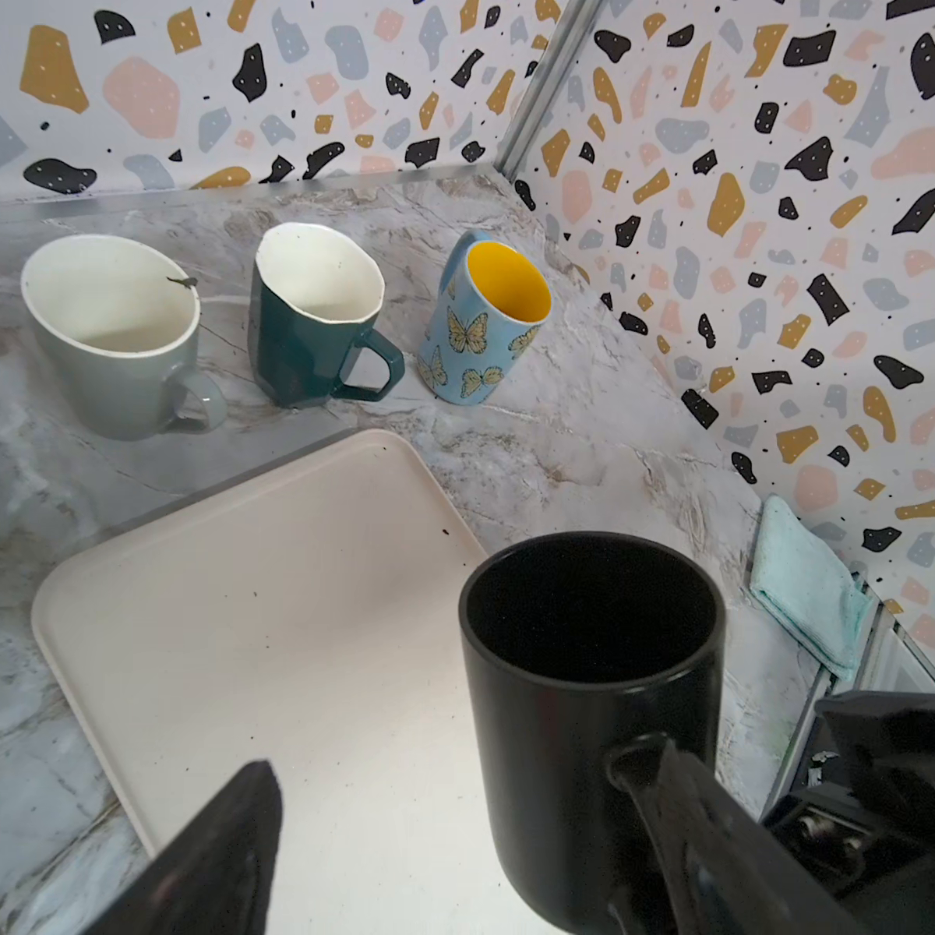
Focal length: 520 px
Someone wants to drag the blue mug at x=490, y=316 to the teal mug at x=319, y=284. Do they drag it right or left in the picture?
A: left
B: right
A

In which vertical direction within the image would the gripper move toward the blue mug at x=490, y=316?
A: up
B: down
A

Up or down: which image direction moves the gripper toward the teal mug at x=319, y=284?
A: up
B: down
A

